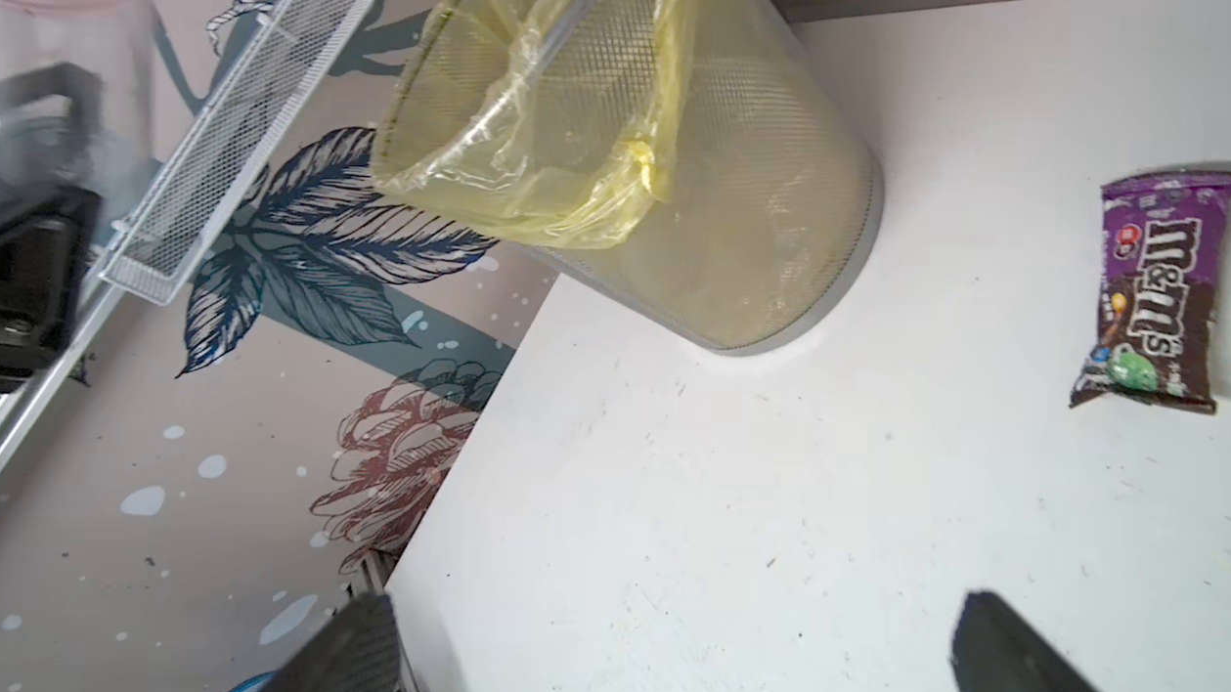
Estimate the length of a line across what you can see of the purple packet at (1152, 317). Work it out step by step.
Physical size ≈ 12.1 cm
Opposite edges: (1143, 402), (1169, 170)
Size in the image = √((1169 − 1143)² + (402 − 170)²) = 233 px
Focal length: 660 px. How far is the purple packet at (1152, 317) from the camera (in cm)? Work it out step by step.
Distance = focal length × physical size / size in the image = 660 × 12.1 / 233 = 34.3 cm
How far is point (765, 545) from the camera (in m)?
0.430
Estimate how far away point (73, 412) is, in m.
0.614
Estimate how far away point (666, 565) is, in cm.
47.8
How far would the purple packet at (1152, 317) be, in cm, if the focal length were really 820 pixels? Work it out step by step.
Distance = focal length × physical size / size in the image = 820 × 12.1 / 233 = 42.6 cm
